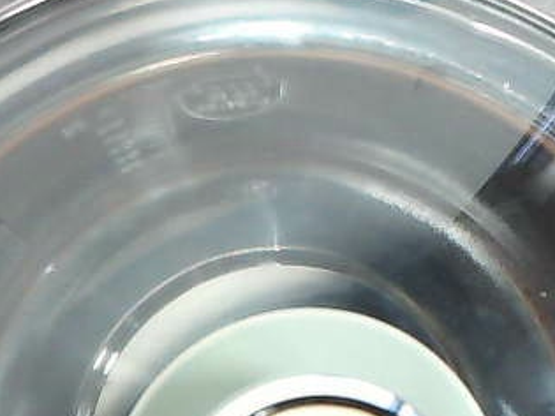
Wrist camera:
- Find which of the surface at column 43, row 274 and the surface at column 369, row 334 lies farther from the camera.
- The surface at column 43, row 274.
- Which one is less deep in the scene, the surface at column 265, row 258 or the surface at column 39, row 118?
- The surface at column 39, row 118.
- the depth at the surface at column 99, row 39?
- Approx. 18.6 centimetres.
- Estimate the camera's range to the surface at column 485, row 282.
- Approx. 25.7 centimetres.
- Estimate the distance from the camera to the surface at column 460, row 371.
- Approx. 26.3 centimetres.
